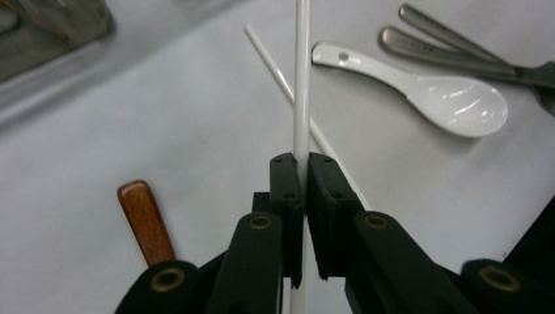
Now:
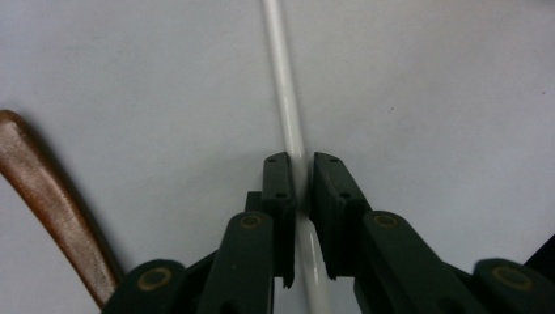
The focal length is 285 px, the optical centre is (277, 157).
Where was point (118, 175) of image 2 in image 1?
[197, 230]
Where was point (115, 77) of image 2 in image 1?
[208, 167]
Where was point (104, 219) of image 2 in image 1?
[181, 259]
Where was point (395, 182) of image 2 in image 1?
hidden
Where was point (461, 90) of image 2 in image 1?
[411, 198]
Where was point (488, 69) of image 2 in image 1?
[426, 187]
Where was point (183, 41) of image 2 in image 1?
[252, 151]
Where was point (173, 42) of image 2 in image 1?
[246, 151]
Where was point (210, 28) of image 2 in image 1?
[268, 145]
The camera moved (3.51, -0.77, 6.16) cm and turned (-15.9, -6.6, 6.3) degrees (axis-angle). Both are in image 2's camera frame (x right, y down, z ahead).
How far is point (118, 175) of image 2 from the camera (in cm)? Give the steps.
In image 1: (197, 230)
Lens distortion: small
With the camera's turn undone = (197, 230) rotated by (15.9, 6.6, -6.3) degrees = (237, 155)
Parallax in x = 237 - 118 = 119 px
Pixels from centre = 237 - 277 = -40 px
Depth = (focal length * move right - pixels from centre * move ahead) / parallax = (285 * 3.51 - (-40) * 6.16) / 119 = (1000.35 - (-246.4)) / 119 = 1246.75 / 119 = 10.5 cm
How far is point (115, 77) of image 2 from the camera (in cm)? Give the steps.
In image 1: (208, 167)
Lens distortion: small
With the camera's turn undone = (208, 167) rotated by (15.9, 6.6, -6.3) degrees = (238, 93)
Parallax in x = 238 - 115 = 123 px
Pixels from centre = 238 - 277 = -39 px
Depth = (focal length * move right - pixels from centre * move ahead) / parallax = (285 * 3.51 - (-39) * 6.16) / 123 = (1000.35 - (-240.24)) / 123 = 1240.59 / 123 = 10.1 cm
